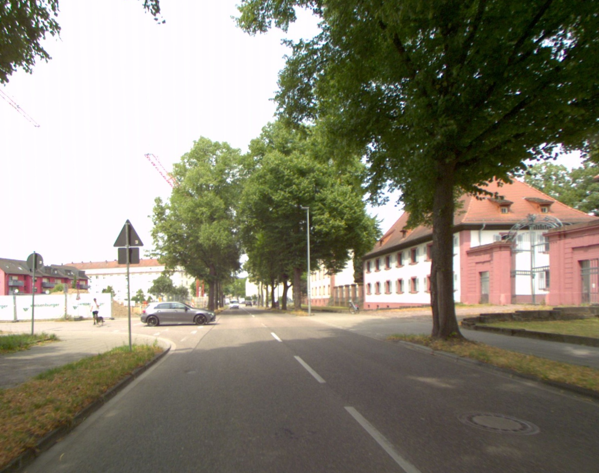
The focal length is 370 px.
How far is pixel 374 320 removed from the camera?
19.8 meters

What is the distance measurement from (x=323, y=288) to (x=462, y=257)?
47386 millimetres

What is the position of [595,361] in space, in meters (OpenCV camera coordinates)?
(6.06, 2.64, 8.44)

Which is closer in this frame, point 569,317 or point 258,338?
point 258,338

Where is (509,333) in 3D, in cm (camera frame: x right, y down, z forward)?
(689, 332, 1326)

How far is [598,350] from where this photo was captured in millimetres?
9882

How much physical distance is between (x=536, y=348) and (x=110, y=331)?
1791 cm

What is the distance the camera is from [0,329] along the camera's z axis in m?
19.0

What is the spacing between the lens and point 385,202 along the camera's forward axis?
17.0 meters

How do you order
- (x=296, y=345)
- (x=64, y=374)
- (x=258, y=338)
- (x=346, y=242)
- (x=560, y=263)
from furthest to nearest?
(x=346, y=242), (x=560, y=263), (x=258, y=338), (x=296, y=345), (x=64, y=374)

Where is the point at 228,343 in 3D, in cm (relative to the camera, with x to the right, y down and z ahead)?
(-248, 370, 1229)

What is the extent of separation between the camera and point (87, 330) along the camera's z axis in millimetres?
18452

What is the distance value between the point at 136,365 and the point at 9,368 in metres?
2.96

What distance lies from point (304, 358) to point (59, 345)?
339 inches

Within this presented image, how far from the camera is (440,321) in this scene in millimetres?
10533

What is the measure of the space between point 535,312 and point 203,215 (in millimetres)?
24110

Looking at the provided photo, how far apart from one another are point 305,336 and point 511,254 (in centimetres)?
2067

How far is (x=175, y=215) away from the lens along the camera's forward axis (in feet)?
113

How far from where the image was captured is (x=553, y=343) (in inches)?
436

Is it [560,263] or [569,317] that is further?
[560,263]

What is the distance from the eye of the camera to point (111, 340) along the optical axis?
13294 mm

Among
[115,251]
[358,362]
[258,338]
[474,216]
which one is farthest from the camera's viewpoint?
[474,216]

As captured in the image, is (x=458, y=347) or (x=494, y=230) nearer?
(x=458, y=347)
